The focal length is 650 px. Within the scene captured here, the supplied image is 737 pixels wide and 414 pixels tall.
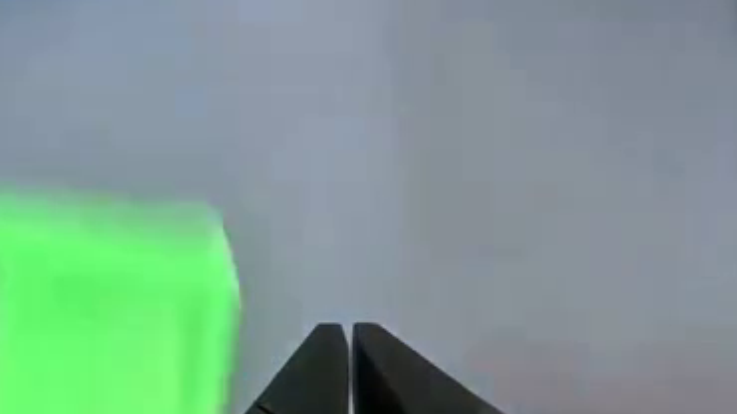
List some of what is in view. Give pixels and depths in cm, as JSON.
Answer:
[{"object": "loose green basket", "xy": [44, 343], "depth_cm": 24.5}]

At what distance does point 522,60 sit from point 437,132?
4.2 centimetres

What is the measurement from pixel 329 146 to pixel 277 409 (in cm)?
18.8

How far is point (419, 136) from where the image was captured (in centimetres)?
25.6

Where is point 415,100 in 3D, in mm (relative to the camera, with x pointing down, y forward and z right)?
(-41, 257, 17)

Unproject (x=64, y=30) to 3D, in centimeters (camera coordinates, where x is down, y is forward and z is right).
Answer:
(-7.2, 25.6, -12.4)

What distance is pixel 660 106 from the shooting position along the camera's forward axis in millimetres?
259

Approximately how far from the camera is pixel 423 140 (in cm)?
25.6

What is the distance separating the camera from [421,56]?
0.258 metres

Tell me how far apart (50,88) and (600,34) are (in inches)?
8.55

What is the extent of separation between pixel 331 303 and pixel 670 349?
0.420ft

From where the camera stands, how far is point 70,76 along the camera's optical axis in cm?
25.5

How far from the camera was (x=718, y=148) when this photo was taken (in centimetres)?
25.8

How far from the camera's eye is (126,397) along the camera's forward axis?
0.802 ft

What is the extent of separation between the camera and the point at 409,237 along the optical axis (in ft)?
0.829
